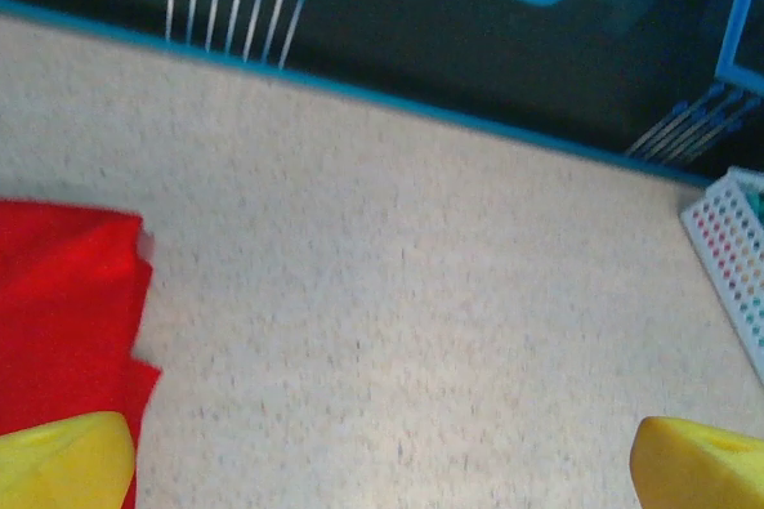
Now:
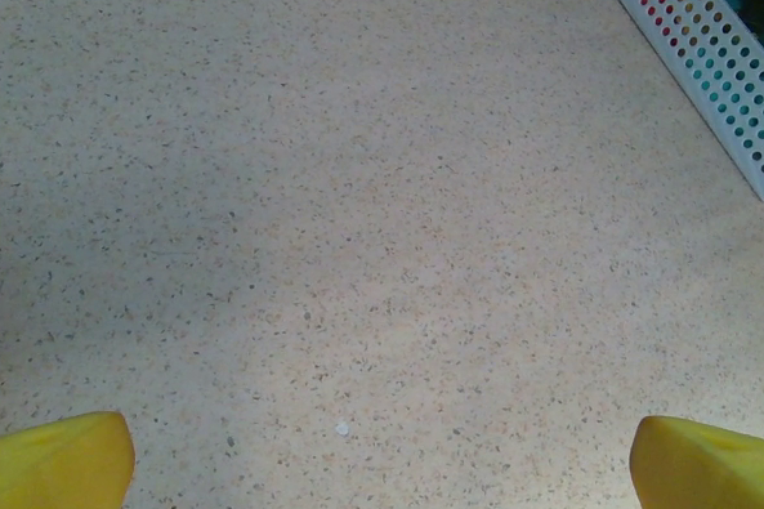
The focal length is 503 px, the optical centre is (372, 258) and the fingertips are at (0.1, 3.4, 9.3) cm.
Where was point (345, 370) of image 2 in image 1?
out of view
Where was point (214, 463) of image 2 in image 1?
out of view
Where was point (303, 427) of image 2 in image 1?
out of view
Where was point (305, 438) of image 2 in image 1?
out of view
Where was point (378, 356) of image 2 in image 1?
[450, 503]
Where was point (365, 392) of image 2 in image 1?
out of view
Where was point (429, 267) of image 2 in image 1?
[503, 435]
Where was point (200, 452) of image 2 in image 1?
out of view
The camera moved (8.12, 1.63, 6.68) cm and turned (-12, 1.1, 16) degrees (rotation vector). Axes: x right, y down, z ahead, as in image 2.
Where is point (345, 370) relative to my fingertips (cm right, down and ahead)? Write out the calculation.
Same point in image 1: out of view, so can't triangulate
Depth by eye: about 30.9 cm
Right of the camera = (x - centre x) * depth / focal length = (345 - 372) * 30.9 / 503 = -1.7 cm
Down from the camera = (y - centre y) * depth / focal length = (370 - 258) * 30.9 / 503 = 6.9 cm
From the fingertips = (right, down, depth) - fingertips = (-1.7, 6.9, 30.9) - (0.1, 3.4, 9.3) = (-1.8, 3.5, 21.6) cm
Would closing now pinch that exact spot? no
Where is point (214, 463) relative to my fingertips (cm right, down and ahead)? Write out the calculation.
Same point in image 1: out of view, so can't triangulate
Depth by eye: about 26.8 cm
Right of the camera = (x - centre x) * depth / focal length = (214 - 372) * 26.8 / 503 = -8.4 cm
Down from the camera = (y - centre y) * depth / focal length = (463 - 258) * 26.8 / 503 = 10.9 cm
From the fingertips = (right, down, depth) - fingertips = (-8.4, 10.9, 26.8) - (0.1, 3.4, 9.3) = (-8.5, 7.5, 17.5) cm
Would closing now pinch that exact spot? no
